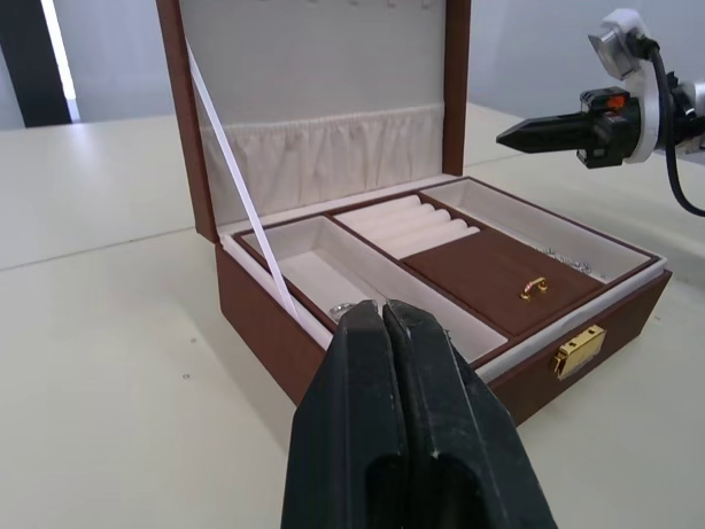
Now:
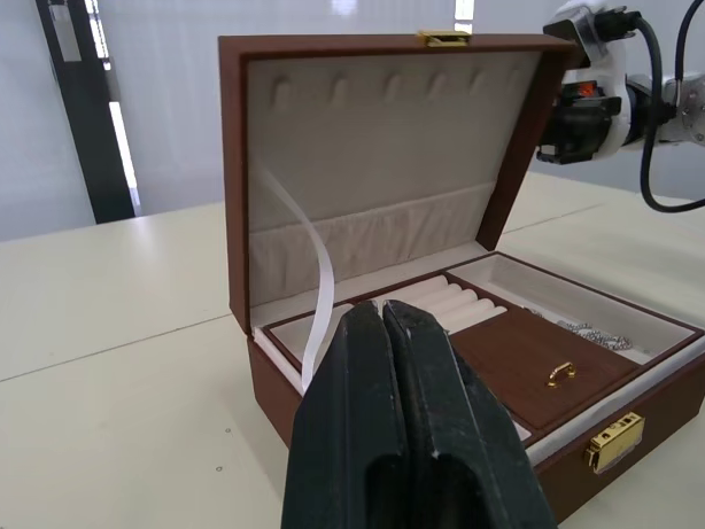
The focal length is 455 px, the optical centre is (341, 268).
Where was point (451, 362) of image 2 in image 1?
on the gripper
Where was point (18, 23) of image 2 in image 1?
out of view
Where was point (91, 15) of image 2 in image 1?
out of view
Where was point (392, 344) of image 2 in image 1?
on the gripper
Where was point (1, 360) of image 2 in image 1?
out of view
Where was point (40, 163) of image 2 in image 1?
out of view
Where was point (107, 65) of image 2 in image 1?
out of view
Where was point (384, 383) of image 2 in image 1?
on the gripper
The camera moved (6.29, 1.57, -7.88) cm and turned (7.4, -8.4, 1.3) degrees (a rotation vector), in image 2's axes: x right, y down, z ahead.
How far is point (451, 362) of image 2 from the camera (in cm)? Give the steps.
In image 1: it moves with the camera, so can't triangulate
Depth ≈ 7.2 cm
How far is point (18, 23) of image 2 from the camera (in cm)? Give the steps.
In image 1: out of view, so can't triangulate
Depth ≈ 71.9 cm
